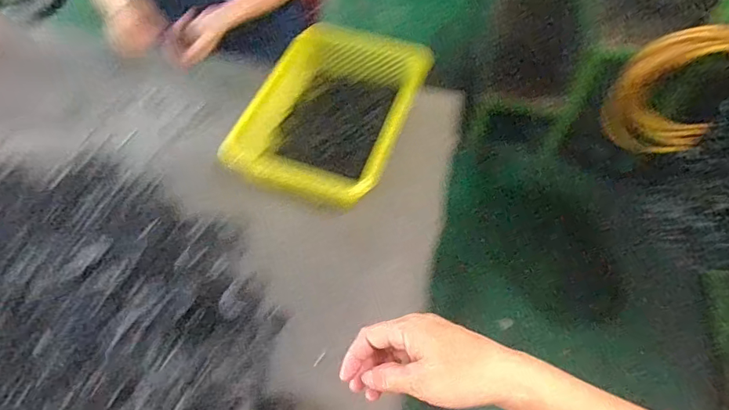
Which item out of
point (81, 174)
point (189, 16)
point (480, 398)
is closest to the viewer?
point (480, 398)

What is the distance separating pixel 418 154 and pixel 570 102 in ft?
2.208

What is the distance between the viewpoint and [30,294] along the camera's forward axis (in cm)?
69.3

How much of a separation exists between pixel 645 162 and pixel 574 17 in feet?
1.678

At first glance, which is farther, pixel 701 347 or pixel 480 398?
pixel 701 347

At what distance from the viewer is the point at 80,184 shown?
2.763 ft

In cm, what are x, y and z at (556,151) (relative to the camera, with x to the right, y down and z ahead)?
(63.7, -17.8, 156.4)

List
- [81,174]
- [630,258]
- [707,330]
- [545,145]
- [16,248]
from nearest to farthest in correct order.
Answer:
[16,248] → [81,174] → [707,330] → [630,258] → [545,145]

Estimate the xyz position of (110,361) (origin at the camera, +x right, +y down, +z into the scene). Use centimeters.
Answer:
(-33.8, 20.8, 62.7)

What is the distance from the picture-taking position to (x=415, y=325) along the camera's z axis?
1.084ft

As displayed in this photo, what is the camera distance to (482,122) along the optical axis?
5.519 ft

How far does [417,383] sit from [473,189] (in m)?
1.418

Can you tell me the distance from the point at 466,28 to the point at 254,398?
63.21 inches

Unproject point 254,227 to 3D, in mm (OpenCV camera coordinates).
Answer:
(-178, 36, 760)

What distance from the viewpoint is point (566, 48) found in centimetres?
151.6

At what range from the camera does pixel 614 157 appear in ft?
4.864

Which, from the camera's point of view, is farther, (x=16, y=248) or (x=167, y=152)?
(x=167, y=152)

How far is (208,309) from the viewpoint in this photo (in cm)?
69.6

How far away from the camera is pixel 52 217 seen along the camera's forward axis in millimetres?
783

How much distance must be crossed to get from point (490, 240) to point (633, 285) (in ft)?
1.456

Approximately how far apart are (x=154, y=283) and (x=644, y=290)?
4.432 ft

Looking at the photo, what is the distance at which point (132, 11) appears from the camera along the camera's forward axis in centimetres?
96.4

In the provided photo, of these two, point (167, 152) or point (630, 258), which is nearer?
point (167, 152)
